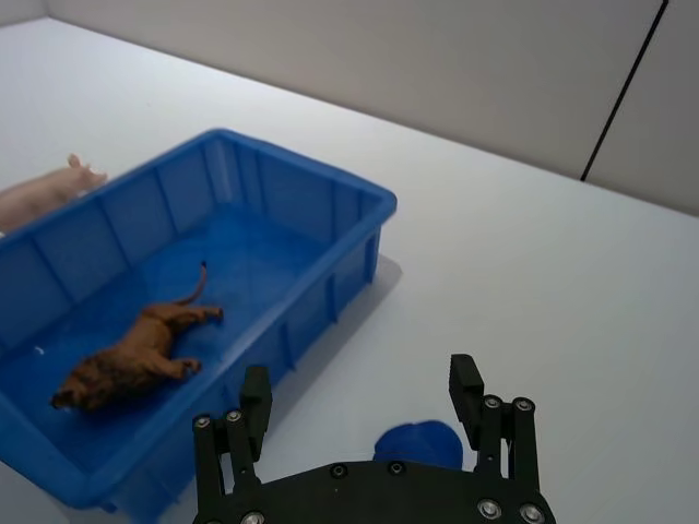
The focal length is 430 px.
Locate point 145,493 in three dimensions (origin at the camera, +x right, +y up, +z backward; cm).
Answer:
(-9.2, -10.5, -19.3)

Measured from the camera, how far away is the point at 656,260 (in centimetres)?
35.6

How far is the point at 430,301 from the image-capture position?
32.0cm

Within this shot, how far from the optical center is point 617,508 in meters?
0.219

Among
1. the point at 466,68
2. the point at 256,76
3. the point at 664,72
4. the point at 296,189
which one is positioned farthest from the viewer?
the point at 256,76

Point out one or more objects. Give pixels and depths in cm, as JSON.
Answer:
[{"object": "pink doll", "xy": [45, 193], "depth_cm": 33.7}]

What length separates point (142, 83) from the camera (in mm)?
596

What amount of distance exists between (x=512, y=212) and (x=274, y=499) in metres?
0.359

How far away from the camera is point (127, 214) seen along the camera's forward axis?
1.018ft

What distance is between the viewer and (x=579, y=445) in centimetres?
24.1

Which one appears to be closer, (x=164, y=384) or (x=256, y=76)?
(x=164, y=384)

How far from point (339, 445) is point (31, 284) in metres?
0.218

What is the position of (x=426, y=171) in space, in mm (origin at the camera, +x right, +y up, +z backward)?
(82, 95, -449)

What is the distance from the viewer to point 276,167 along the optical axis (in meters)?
0.334

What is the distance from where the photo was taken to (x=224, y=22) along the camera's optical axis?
589mm

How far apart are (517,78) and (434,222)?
0.179 meters

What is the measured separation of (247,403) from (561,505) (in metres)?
0.176
